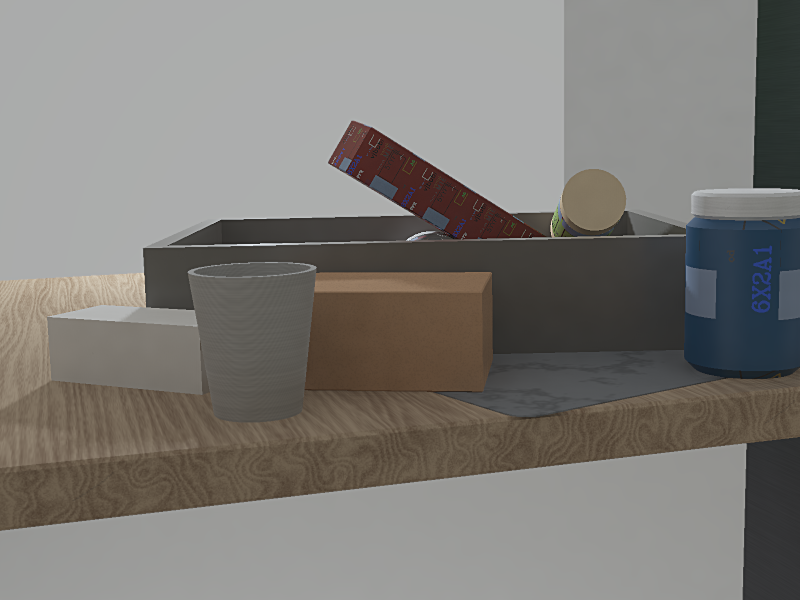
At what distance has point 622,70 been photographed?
5.471m

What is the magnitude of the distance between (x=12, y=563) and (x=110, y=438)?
2.158m

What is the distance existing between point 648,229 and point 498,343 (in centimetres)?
22.5

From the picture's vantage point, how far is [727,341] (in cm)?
62.9

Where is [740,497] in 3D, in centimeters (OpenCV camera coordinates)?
(88.0, 51.0, 283.7)

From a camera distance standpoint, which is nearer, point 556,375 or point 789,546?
point 556,375

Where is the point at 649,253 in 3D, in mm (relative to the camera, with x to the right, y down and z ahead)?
(162, -30, 713)

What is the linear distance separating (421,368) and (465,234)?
25.3cm

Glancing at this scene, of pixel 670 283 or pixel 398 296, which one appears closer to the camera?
pixel 398 296

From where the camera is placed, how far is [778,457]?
144.2cm

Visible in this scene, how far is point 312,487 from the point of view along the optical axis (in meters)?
0.536

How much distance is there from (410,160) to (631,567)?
5.875 ft

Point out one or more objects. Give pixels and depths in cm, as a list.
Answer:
- box [401, 332]: 61.5 cm
- block [128, 348]: 64.5 cm

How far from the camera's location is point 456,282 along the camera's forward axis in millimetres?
645

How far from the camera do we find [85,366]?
66.1 cm

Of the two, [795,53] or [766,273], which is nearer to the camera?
[766,273]

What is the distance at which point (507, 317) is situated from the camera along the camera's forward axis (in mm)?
719

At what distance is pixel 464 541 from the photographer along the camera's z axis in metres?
2.570
